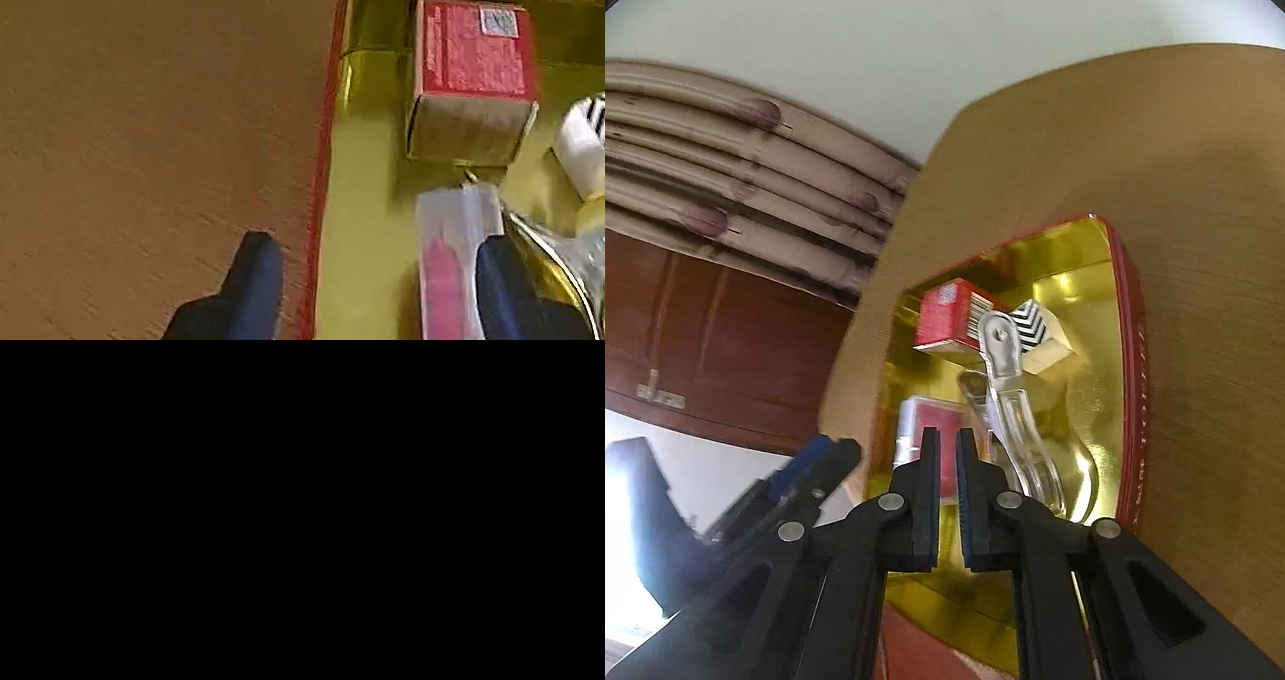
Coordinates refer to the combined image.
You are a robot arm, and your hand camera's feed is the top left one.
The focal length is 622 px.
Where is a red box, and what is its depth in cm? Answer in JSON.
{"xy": [472, 60], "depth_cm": 21.4}
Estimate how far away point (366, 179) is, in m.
0.238
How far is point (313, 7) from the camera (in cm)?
29.8
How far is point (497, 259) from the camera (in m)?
0.108
